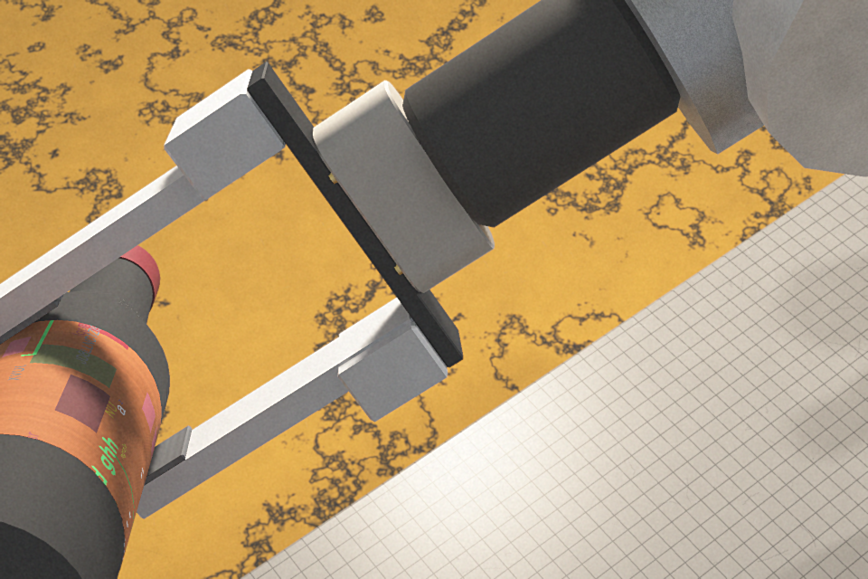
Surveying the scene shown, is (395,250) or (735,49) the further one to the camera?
(395,250)

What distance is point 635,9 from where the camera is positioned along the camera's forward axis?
36.4 cm

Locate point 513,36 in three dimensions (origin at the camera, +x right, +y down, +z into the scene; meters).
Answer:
(0.022, -0.071, 0.387)

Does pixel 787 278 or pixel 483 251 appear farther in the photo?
pixel 787 278

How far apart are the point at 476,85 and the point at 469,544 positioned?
0.472m

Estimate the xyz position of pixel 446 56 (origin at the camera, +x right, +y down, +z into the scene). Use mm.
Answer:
(18, -341, 2017)

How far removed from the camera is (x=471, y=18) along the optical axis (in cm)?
206.6

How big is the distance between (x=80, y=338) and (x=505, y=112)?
14.3cm

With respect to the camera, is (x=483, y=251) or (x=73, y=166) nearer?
(x=483, y=251)

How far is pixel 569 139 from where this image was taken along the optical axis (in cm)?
38.4

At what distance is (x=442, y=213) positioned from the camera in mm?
401

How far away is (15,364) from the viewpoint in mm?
390

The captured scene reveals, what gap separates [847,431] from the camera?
85.3cm

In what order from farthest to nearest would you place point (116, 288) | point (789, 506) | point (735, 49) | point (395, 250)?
point (789, 506) > point (116, 288) > point (395, 250) > point (735, 49)

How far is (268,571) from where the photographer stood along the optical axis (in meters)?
0.799

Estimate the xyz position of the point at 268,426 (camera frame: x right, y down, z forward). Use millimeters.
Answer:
(-51, 42, 425)

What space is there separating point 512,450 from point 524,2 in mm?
1354

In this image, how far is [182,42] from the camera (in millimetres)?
2038

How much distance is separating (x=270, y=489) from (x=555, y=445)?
794 millimetres

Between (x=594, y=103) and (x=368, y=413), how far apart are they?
0.117 m

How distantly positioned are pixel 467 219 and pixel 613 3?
0.244 feet

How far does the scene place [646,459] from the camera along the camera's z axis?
84.2 cm

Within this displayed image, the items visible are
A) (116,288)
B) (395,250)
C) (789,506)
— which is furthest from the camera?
(789,506)
